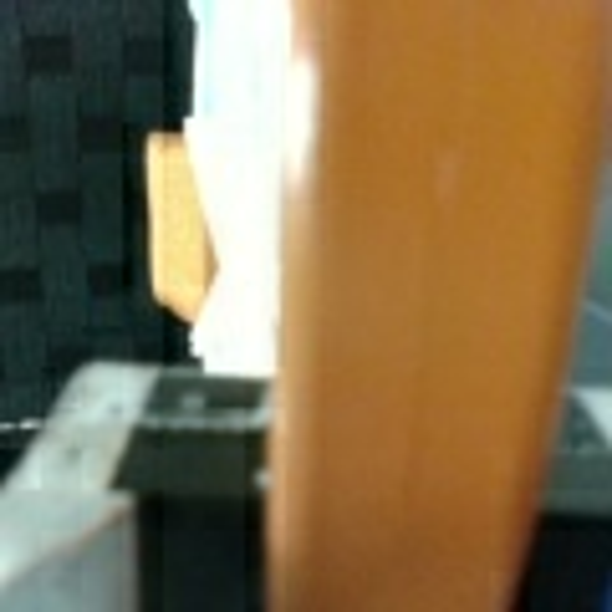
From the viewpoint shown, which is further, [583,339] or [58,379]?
[58,379]

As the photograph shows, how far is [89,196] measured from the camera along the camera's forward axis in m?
0.65

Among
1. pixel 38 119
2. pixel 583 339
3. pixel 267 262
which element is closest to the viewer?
pixel 583 339

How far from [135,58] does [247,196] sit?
0.46 metres

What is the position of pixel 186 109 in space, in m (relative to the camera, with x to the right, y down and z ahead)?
(-0.119, -0.182, 0.639)

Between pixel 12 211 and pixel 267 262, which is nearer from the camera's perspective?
pixel 267 262

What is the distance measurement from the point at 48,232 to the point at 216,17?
0.44 meters

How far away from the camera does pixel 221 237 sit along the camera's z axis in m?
0.25

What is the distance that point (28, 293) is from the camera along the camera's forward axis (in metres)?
0.66

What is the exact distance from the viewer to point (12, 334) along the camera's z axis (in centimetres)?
66.4

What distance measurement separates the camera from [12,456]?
0.69 meters

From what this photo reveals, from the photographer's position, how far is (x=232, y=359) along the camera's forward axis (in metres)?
0.24

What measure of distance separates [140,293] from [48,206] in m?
0.10

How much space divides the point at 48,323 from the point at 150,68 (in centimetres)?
23.1

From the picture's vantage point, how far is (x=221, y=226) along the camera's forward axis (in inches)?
9.87

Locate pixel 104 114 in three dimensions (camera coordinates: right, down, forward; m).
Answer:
(-0.183, -0.174, 0.628)

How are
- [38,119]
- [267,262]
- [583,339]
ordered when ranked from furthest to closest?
1. [38,119]
2. [267,262]
3. [583,339]

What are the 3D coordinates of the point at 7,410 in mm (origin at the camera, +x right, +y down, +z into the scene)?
(-283, 71, 683)

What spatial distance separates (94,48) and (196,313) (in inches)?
14.49

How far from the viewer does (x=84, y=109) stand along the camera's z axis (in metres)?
0.62

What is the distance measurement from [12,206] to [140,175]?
10.3 cm

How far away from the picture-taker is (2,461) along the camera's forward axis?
69.3 cm
